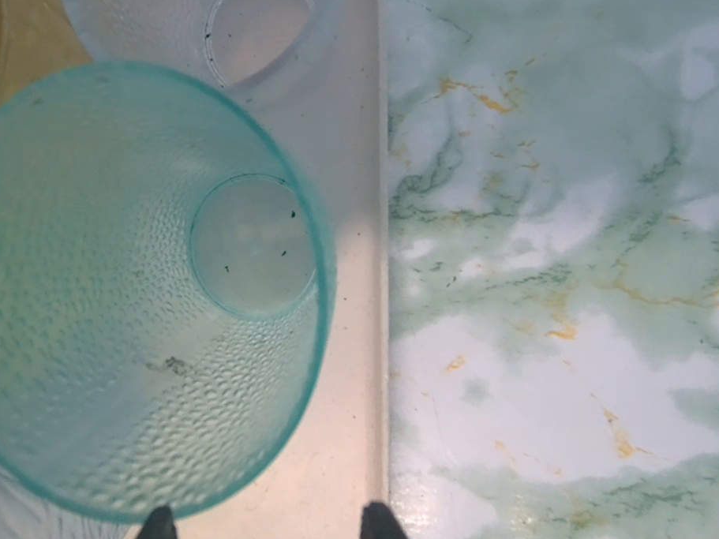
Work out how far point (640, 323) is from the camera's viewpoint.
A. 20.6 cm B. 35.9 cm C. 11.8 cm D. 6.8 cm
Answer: A. 20.6 cm
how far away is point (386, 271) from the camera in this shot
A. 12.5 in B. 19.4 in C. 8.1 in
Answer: C. 8.1 in
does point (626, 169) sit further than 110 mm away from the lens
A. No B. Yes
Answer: B. Yes
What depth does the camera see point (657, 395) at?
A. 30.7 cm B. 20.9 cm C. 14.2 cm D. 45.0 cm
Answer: B. 20.9 cm
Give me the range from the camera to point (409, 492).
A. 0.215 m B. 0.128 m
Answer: A. 0.215 m
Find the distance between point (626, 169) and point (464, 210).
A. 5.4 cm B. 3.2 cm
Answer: A. 5.4 cm
